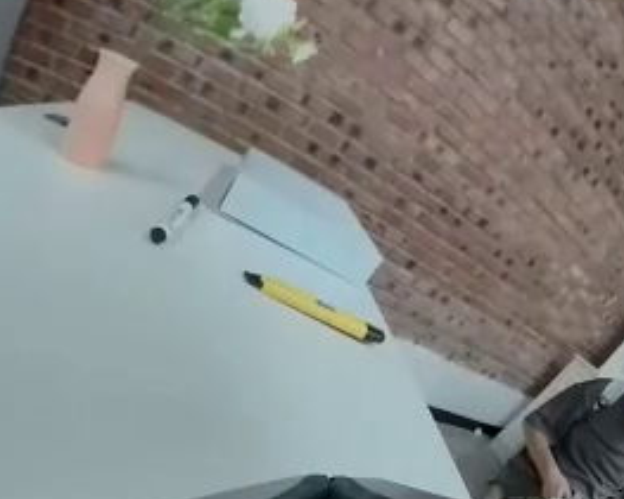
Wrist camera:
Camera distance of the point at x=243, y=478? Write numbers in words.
Seventeen centimetres.

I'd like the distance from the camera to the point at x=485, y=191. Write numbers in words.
One hundred thirty-three centimetres.

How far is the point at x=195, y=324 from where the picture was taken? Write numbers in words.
Twenty-six centimetres.

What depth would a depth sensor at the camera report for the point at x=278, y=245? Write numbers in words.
Fifty-one centimetres.

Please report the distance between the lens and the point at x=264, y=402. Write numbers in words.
Twenty-three centimetres.

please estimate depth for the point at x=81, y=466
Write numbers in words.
Thirteen centimetres.

